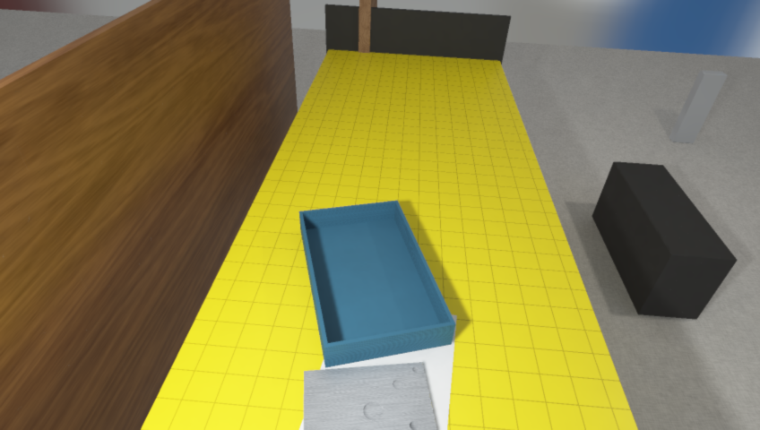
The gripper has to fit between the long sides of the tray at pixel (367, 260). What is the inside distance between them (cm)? 22.0 centimeters
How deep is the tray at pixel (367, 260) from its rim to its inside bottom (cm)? 5.1 centimeters
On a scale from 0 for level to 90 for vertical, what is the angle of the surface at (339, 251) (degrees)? 0 deg
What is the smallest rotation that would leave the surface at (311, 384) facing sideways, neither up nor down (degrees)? 90 deg
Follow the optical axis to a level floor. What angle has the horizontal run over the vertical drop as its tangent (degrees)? 53 deg
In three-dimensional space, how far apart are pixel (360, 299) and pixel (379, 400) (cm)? 22.2 centimeters
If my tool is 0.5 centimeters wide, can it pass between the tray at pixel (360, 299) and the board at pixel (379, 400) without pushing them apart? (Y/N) Y
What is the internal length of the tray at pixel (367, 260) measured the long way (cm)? 36.9 centimeters
